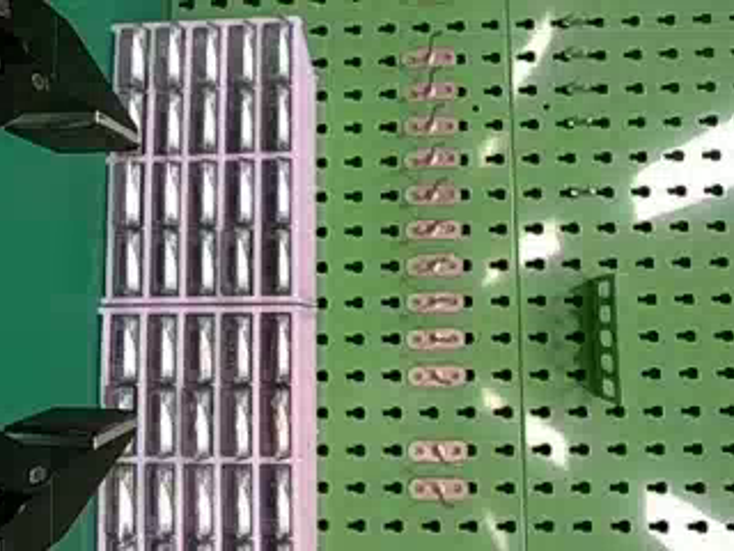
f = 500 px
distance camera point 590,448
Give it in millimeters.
658 mm

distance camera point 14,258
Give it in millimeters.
443 mm

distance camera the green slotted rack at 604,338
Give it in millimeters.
634 mm

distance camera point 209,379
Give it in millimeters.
526 mm

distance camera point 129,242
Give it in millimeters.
542 mm

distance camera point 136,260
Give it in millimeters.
542 mm

